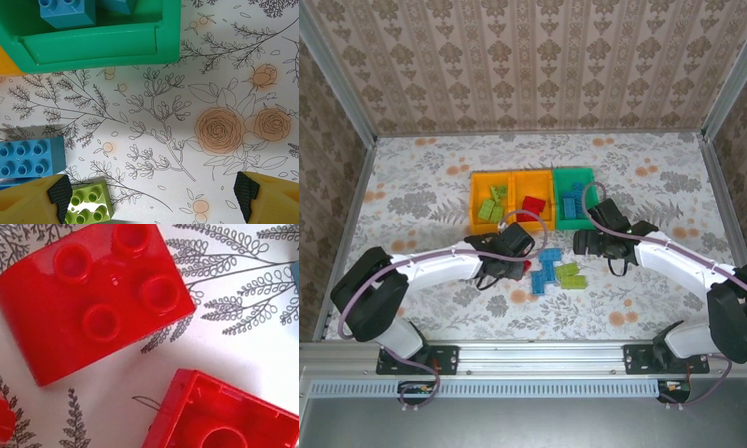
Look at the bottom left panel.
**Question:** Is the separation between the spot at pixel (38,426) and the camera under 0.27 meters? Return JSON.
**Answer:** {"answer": true}

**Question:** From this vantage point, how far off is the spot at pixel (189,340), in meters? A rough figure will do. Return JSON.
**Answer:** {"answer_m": 0.12}

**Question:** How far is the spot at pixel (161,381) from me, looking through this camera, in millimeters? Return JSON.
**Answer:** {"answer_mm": 120}

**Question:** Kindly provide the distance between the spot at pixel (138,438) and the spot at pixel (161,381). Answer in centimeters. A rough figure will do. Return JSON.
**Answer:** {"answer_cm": 2}

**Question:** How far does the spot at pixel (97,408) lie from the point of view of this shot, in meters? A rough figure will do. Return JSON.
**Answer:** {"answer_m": 0.12}

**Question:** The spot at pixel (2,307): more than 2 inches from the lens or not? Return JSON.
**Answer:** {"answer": true}

